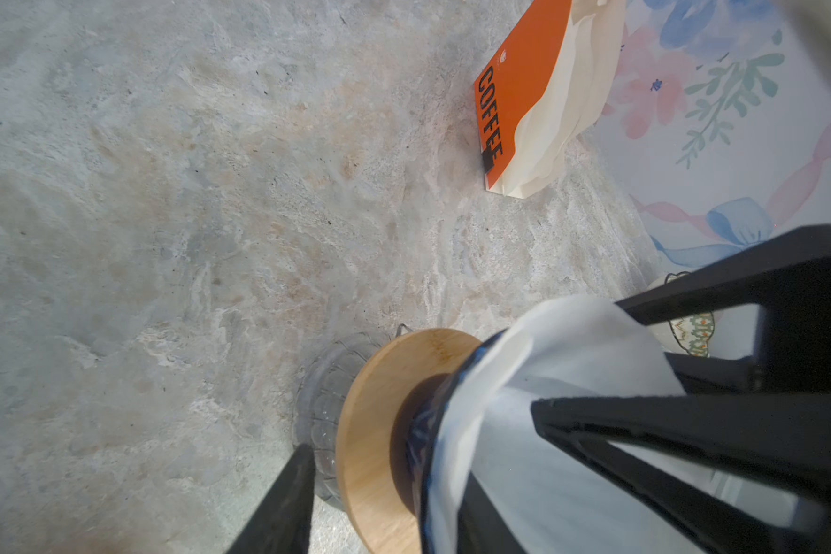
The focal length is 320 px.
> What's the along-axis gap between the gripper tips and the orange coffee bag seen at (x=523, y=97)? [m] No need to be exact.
0.26
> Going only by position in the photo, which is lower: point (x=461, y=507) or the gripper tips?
point (x=461, y=507)
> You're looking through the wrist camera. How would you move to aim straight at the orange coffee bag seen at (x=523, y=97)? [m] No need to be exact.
0.14 to the right / 0.10 up
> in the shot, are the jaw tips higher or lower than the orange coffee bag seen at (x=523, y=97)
lower
